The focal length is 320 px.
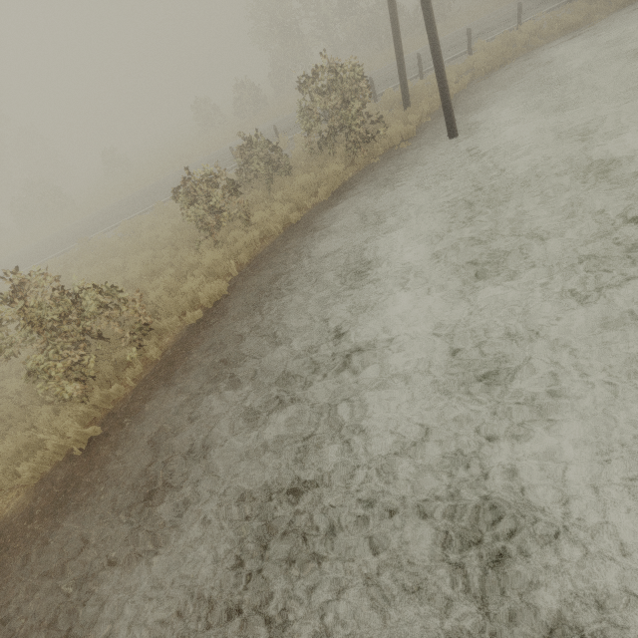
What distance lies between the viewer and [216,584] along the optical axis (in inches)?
143

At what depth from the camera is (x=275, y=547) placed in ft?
12.1

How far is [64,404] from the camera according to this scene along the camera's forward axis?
277 inches

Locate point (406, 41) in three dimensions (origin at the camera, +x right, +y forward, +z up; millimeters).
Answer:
(6580, 24062, 20942)

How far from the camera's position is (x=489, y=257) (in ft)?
19.1

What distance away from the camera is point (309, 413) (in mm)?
4812

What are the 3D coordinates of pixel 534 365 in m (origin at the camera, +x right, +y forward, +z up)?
(2.81, 4.16, -0.60)

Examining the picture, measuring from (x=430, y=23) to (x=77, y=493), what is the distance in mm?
13434

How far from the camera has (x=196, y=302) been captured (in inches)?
325

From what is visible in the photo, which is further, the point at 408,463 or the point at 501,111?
the point at 501,111

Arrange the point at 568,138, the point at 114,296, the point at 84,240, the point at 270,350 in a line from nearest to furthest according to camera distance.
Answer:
1. the point at 270,350
2. the point at 114,296
3. the point at 568,138
4. the point at 84,240

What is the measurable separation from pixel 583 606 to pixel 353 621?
1964mm

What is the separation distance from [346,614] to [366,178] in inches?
403

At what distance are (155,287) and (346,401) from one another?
6.74m

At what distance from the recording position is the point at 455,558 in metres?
3.10

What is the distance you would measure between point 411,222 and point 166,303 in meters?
6.24

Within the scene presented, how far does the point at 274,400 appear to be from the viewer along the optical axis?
521 centimetres

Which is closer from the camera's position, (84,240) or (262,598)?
(262,598)

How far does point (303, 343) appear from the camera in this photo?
5906mm

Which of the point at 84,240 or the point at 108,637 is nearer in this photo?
the point at 108,637

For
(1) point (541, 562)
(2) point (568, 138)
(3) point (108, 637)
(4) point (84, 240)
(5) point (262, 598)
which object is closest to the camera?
(1) point (541, 562)

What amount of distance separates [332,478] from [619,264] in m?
5.22
